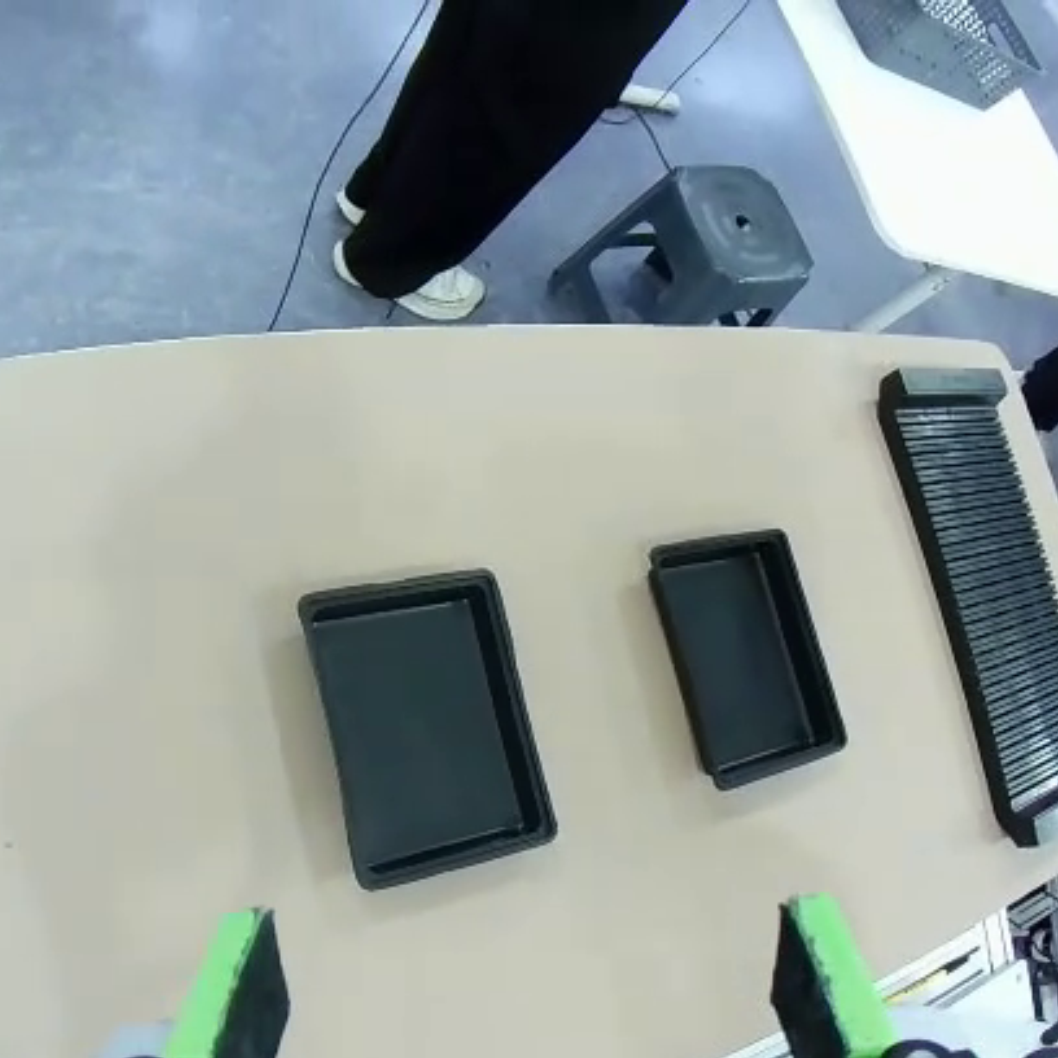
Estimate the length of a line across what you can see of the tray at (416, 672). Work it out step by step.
True size ≈ 18.9 cm
Edges: (391, 585), (460, 868)
Size in the image = √((460 - 391)² + (868 - 585)²) = 291 px
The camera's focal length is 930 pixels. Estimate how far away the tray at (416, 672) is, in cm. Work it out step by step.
Distance = focal length × true size / size in the image = 930 × 18.9 / 291 = 60.4 cm
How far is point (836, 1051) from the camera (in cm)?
10.5
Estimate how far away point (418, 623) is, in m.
0.64
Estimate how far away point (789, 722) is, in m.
0.75
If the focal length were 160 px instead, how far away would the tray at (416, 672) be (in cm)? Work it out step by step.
Distance = focal length × true size / size in the image = 160 × 18.9 / 291 = 10.4 cm
